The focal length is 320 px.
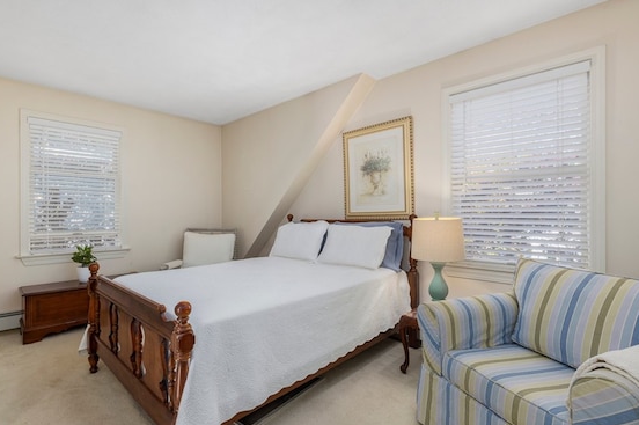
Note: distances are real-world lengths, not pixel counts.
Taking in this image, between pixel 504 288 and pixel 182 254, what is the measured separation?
3.67 metres

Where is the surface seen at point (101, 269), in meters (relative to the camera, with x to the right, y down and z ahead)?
(-2.49, 0.65, 3.46)

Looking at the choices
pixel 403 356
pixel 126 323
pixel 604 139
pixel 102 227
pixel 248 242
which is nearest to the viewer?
pixel 126 323

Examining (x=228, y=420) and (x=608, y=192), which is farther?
(x=608, y=192)

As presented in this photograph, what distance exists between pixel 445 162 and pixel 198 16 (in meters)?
2.17

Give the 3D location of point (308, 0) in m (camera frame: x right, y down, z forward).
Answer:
(-0.07, -1.31, 1.99)

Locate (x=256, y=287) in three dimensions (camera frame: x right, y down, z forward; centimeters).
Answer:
(-41, 48, 200)

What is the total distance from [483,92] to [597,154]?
0.88m

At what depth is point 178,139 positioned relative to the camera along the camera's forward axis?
420 cm

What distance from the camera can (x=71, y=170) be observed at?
3.29 m

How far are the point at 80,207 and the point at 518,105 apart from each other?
14.0 feet

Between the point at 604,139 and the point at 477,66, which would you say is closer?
the point at 604,139

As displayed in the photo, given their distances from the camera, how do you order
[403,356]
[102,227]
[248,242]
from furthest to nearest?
1. [248,242]
2. [102,227]
3. [403,356]

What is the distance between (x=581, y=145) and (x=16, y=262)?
4.87 metres

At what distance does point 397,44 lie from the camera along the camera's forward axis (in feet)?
8.47

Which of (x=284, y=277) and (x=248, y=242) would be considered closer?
(x=284, y=277)

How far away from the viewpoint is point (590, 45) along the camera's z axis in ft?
7.27

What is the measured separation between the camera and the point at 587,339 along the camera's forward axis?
1461 millimetres

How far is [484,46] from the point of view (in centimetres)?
264

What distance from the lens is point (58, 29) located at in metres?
2.14

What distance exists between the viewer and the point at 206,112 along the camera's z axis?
407 centimetres

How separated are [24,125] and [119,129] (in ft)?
2.82

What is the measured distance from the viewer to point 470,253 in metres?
2.70
